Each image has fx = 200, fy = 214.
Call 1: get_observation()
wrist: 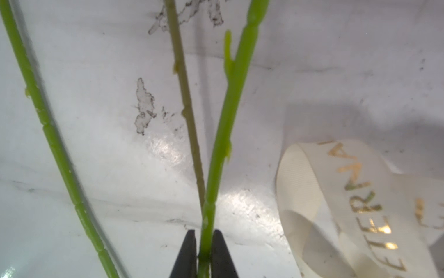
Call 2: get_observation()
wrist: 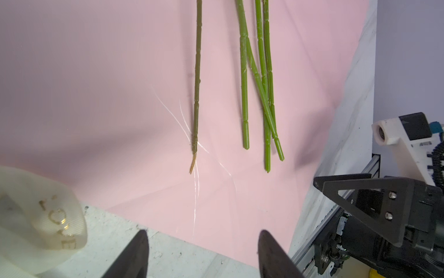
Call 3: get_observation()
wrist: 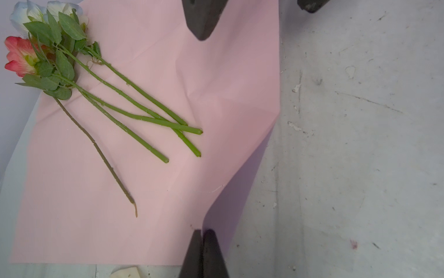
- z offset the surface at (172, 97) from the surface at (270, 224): 3.0 inches
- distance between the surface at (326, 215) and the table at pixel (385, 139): 2.5 inches
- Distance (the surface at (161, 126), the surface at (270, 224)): 6.3 inches
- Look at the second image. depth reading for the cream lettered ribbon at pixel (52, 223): 4.2 inches
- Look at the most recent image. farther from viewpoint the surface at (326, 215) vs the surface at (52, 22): the surface at (52, 22)
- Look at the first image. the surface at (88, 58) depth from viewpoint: 3.7 inches
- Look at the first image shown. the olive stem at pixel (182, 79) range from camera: 3.7 inches
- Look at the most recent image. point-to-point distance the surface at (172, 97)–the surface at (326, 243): 8.1 inches
